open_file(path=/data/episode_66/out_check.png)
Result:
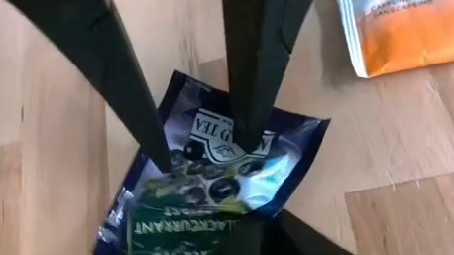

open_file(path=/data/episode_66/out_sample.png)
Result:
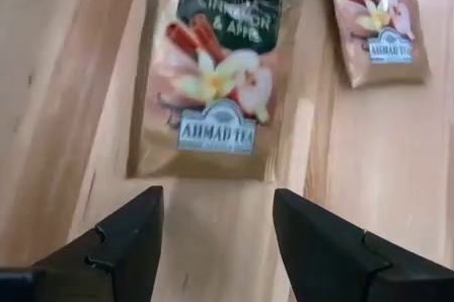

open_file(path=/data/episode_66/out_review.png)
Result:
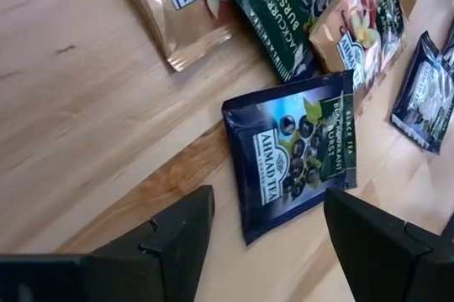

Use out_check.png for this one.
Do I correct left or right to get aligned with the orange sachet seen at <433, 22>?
right
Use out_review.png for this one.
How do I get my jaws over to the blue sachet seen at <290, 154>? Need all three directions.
0.8 cm to the right; 1.4 cm up; 1.5 cm forward
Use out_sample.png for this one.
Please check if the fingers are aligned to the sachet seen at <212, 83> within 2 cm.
no
